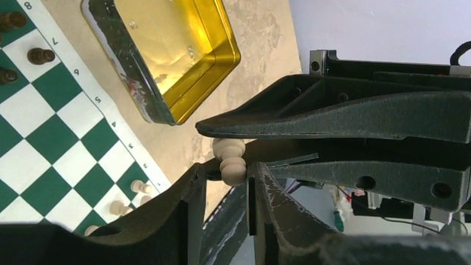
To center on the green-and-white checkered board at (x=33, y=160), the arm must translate left.
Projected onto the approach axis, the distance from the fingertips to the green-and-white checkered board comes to 3.7 inches.
